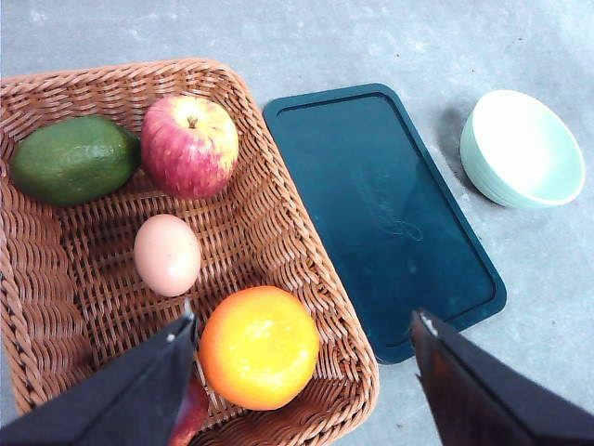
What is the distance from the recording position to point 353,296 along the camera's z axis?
36.8 cm

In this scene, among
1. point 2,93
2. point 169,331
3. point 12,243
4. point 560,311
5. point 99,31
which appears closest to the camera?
point 169,331

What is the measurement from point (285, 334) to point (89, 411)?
0.641 feet

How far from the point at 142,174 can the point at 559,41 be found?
0.645m

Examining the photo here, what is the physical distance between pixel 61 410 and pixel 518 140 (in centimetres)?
55.9

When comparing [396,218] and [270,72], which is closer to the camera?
[396,218]

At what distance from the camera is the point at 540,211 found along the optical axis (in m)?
0.487

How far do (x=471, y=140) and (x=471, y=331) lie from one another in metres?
0.199

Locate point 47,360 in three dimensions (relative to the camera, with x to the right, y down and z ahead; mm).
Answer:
(-147, 78, 239)

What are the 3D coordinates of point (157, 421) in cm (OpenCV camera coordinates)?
(-3.5, 4.6, 9.8)

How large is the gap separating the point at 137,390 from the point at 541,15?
784 mm

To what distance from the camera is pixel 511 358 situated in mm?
394

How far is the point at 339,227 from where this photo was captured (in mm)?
392

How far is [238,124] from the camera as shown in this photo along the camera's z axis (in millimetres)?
348

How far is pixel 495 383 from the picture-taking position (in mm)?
86

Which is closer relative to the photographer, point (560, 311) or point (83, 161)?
point (83, 161)

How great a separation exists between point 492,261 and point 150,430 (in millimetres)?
407

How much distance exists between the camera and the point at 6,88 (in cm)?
28.4

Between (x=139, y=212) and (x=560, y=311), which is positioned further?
(x=560, y=311)

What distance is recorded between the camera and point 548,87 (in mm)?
590

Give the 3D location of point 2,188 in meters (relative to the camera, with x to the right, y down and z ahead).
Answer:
(-0.194, -0.022, 0.267)

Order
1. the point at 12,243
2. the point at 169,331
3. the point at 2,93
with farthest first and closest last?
the point at 2,93 → the point at 12,243 → the point at 169,331

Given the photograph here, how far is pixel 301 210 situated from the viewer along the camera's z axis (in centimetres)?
31.6
